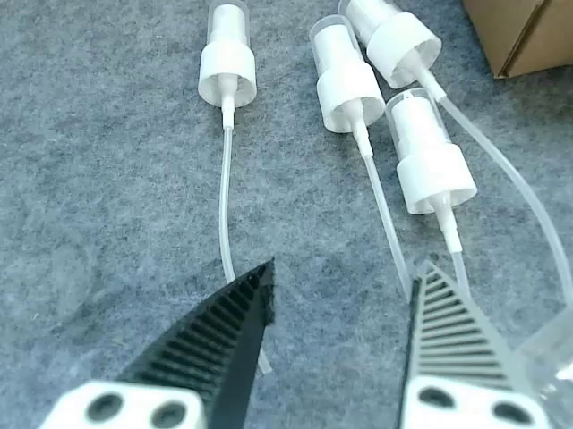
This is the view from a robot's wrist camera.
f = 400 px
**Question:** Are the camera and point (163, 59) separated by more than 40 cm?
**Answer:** no

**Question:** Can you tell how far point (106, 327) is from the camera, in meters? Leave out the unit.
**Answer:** 0.153

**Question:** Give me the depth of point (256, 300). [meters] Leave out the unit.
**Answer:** 0.111

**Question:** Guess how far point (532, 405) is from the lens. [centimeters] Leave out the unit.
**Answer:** 6.8

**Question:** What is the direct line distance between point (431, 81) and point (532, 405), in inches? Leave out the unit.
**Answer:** 4.6

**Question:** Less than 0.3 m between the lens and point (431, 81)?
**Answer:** yes

